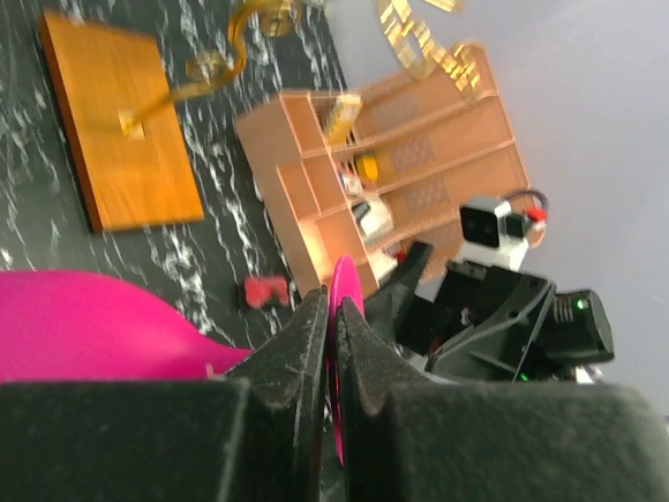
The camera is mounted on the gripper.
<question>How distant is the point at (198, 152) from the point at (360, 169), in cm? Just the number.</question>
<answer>35.3</answer>
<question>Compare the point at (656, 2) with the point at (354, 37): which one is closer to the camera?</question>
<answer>point at (656, 2)</answer>
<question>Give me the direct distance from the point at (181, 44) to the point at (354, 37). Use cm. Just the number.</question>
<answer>45.1</answer>
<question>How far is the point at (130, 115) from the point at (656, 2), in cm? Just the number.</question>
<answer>74.0</answer>
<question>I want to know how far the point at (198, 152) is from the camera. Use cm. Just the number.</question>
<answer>55.0</answer>
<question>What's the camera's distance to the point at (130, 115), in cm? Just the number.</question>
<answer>46.1</answer>
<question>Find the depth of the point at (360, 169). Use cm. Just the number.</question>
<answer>82.9</answer>
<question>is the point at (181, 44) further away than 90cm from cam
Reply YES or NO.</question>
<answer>NO.</answer>
